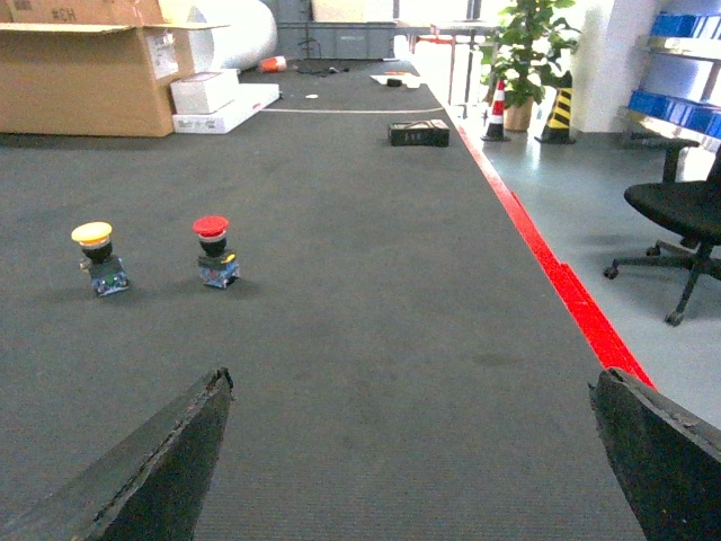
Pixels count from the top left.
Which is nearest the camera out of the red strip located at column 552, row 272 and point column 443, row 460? Point column 443, row 460.
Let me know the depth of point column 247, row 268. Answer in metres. Approximately 0.581 metres.
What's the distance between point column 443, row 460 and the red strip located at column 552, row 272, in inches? Approximately 13.5 inches.
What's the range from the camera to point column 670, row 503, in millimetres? Approximately 79 millimetres.
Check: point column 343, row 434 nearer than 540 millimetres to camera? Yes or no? Yes.
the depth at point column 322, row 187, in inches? Approximately 33.6 inches.
